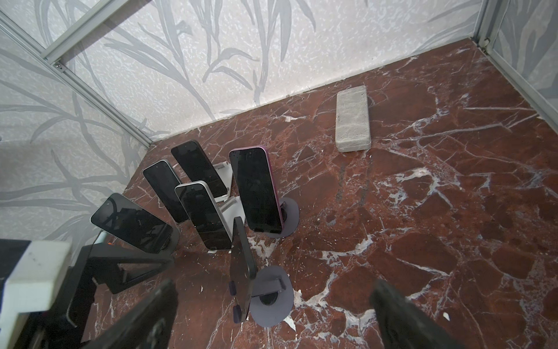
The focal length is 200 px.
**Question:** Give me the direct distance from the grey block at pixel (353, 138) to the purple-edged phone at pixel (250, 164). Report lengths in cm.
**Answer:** Looks like 21.9 centimetres.

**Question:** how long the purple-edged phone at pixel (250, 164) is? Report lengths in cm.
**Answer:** About 14.4 centimetres, I think.

